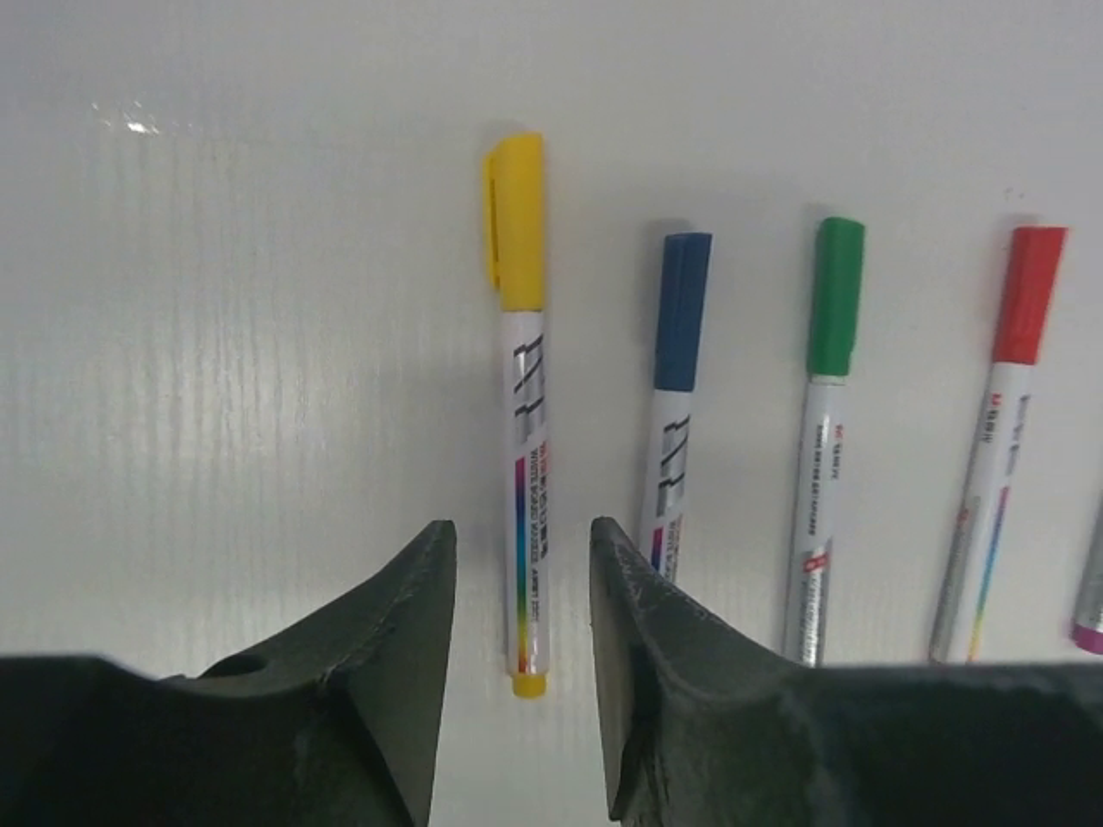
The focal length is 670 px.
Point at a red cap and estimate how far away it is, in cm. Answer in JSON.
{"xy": [1036, 245], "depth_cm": 18.9}
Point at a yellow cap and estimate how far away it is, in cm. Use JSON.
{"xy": [510, 171], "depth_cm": 15.9}
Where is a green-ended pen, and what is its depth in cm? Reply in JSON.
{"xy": [840, 240], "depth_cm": 17.6}
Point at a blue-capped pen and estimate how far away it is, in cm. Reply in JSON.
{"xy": [686, 248], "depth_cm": 16.7}
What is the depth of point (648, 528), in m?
0.18
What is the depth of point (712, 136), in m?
0.18
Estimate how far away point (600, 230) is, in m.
0.17
